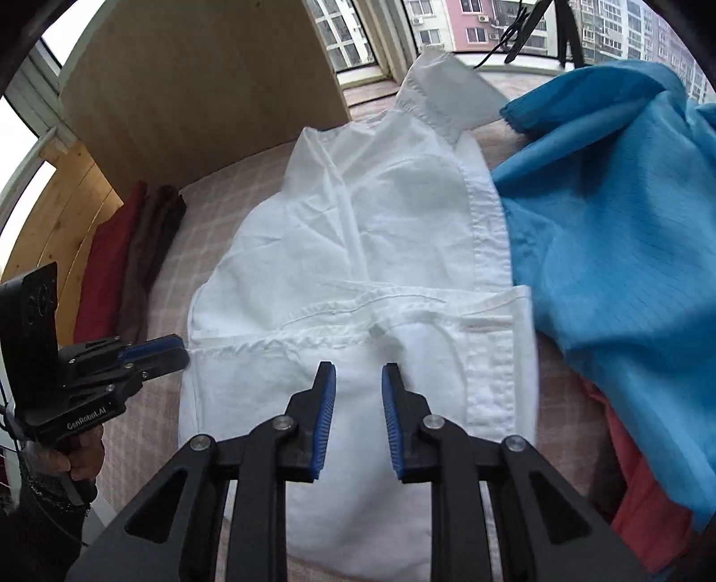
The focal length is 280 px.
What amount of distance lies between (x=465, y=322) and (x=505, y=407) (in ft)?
0.169

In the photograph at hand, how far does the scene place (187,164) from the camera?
0.335 metres

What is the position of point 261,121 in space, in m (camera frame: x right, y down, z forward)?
(-0.122, -0.221, 0.278)

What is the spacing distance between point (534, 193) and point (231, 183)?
1.282ft

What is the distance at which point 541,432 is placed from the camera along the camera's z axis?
5.07 inches

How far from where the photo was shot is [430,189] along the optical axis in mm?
199

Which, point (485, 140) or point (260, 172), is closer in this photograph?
point (485, 140)

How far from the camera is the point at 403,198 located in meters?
0.206

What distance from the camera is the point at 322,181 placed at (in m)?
0.234

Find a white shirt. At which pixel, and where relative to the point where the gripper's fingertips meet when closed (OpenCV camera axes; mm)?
[381,233], offset (15, -84, 71)

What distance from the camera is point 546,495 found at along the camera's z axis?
43 mm

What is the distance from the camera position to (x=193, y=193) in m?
0.397

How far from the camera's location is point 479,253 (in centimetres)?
17.0

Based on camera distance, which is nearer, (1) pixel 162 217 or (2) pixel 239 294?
(2) pixel 239 294

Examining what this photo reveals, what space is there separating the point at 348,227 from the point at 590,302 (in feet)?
0.577

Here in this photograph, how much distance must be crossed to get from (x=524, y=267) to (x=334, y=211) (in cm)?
15.0

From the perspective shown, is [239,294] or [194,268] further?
[194,268]

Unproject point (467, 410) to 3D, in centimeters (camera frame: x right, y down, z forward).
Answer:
(5.4, 5.6, 12.1)

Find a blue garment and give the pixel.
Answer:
[627, 201]
